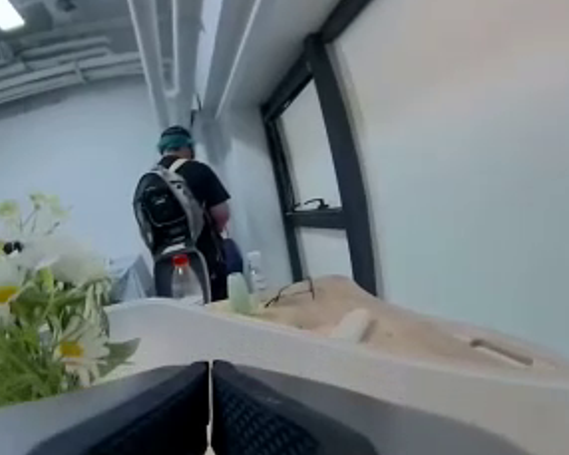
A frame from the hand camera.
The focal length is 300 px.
Operator: The spot at x=474, y=356 — depth?
Robot: 1.6 feet
Operator: The spot at x=241, y=58: less than 7 feet from camera? Write 1 for yes and 0 for no.
Robot: 1
Operator: Find which of the spot at x=205, y=80 and the spot at x=408, y=173 lies farther from the camera.
Robot: the spot at x=205, y=80
Operator: camera distance: the spot at x=327, y=235 less than the spot at x=60, y=179? Write 1 for yes and 0 for no.
Robot: 1
Operator: depth of the spot at x=186, y=52
Robot: 4.7 feet
Operator: how far the spot at x=60, y=179 from the spot at x=186, y=52
Robot: 6.7 feet
